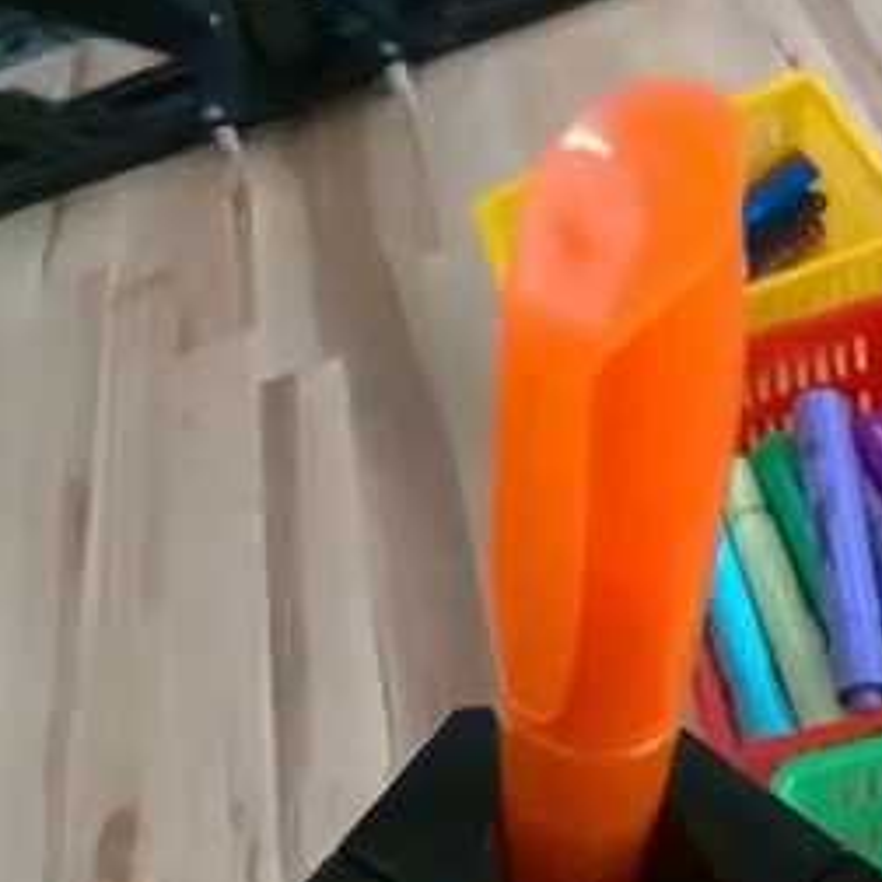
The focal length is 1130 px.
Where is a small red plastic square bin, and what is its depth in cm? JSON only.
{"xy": [873, 351], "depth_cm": 39.7}
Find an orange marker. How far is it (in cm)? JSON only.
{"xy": [624, 292], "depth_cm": 6.1}
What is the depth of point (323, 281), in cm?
57.5
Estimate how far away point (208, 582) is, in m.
0.482
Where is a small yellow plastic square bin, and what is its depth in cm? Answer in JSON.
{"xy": [796, 117], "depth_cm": 47.7}
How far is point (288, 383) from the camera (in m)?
0.540
